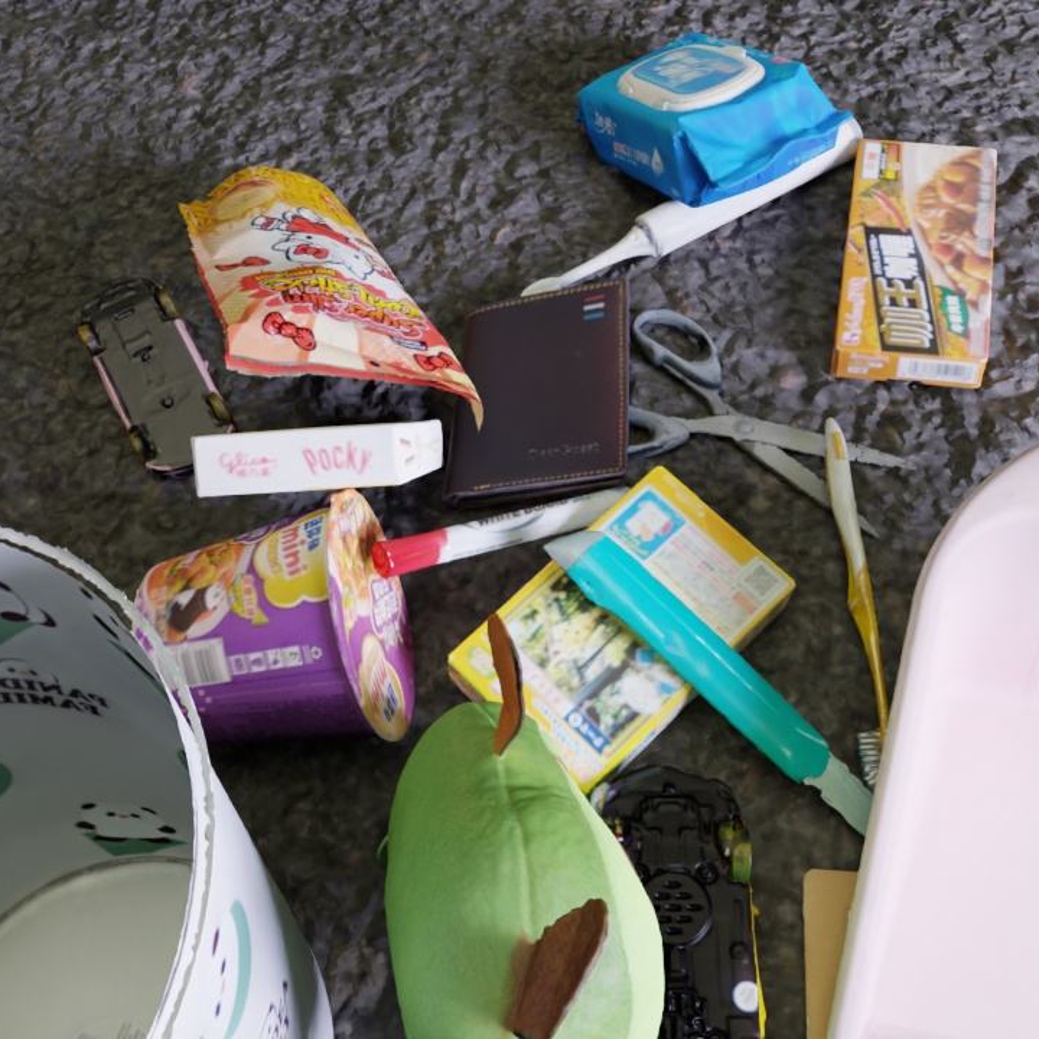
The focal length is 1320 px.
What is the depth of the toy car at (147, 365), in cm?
71.1
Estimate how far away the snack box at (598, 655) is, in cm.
59.9
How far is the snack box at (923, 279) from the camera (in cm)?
70.6
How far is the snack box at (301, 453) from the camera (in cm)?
60.8
